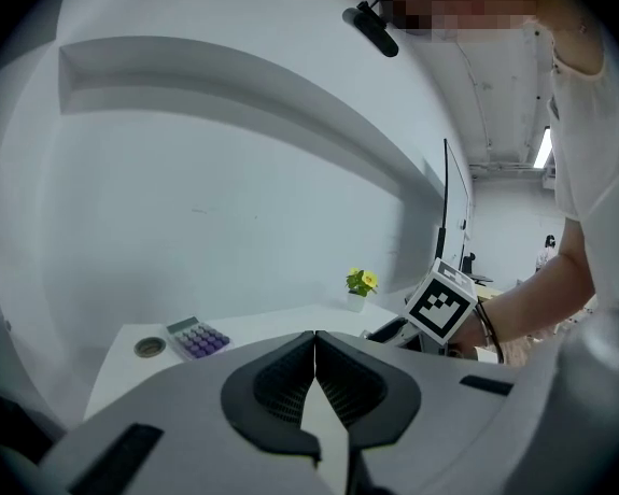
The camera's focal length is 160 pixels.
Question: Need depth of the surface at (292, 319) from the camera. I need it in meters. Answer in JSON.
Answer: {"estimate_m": 0.464}

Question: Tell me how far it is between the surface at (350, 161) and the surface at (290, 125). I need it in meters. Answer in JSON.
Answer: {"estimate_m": 0.328}

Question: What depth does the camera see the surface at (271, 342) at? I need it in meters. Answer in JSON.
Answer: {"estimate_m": 0.089}

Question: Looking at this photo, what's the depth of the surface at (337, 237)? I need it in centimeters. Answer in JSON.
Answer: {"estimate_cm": 72.8}

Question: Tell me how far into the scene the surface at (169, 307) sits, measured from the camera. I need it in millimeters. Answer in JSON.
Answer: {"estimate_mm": 400}

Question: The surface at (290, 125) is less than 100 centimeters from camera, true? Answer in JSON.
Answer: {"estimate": true}

